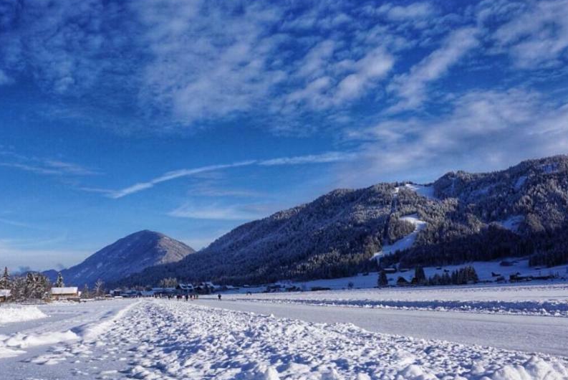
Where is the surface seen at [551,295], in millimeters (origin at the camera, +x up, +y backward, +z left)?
(-8462, -38299, -21451)

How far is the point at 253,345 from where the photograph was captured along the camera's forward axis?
11.7m

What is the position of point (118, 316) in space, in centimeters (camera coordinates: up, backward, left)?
(-798, -2973, 1039)

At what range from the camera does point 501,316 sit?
20372 millimetres

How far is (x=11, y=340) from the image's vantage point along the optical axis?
13.4 metres

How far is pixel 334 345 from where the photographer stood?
10875 millimetres

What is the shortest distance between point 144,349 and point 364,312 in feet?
59.1

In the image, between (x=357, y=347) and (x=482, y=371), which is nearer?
(x=482, y=371)

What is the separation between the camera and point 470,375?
4.77 metres

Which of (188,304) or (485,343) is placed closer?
(485,343)

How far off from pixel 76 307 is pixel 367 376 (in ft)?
203

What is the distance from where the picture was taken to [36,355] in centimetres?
1118

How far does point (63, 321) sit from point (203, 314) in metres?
7.80

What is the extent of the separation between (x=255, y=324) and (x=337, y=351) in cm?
946

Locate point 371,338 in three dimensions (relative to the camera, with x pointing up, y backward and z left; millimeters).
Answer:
(-3869, -12415, -2270)

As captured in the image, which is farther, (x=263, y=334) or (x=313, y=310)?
(x=313, y=310)

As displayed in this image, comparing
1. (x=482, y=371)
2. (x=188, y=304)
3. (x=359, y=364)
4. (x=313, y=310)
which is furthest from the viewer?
(x=188, y=304)

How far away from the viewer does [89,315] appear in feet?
109

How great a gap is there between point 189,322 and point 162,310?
1638 centimetres

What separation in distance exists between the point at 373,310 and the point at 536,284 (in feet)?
156

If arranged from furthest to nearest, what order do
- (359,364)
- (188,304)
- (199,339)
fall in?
1. (188,304)
2. (199,339)
3. (359,364)

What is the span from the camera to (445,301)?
3441 cm

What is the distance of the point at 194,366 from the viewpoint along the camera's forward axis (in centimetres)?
890
